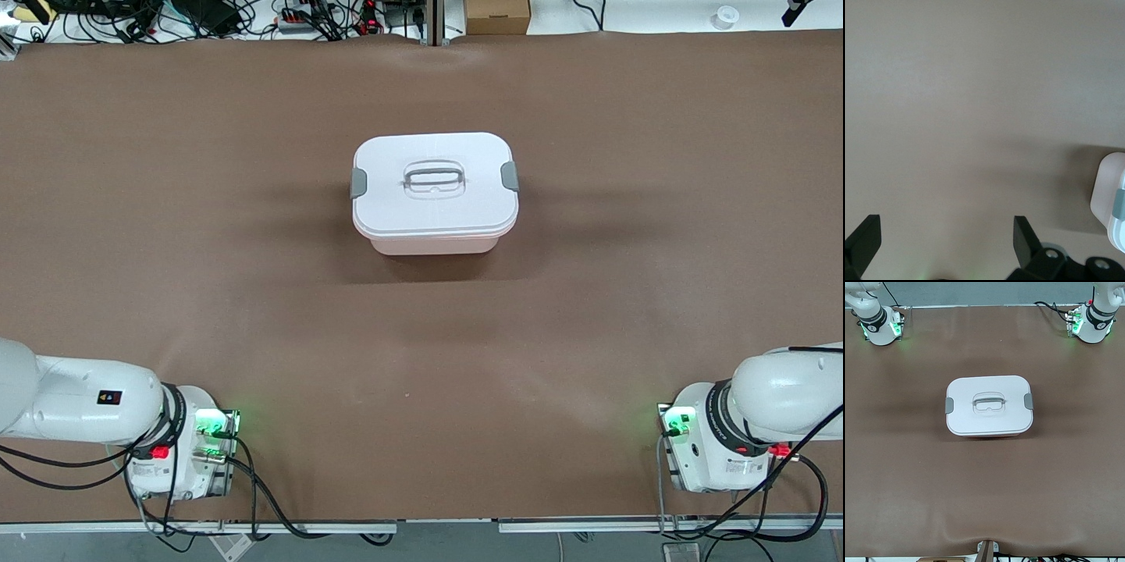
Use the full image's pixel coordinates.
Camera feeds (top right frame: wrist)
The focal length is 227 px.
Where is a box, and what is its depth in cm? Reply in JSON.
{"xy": [1123, 203], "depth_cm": 47.8}
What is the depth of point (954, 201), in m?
0.661
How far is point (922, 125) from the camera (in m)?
0.629
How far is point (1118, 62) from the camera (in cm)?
58.6
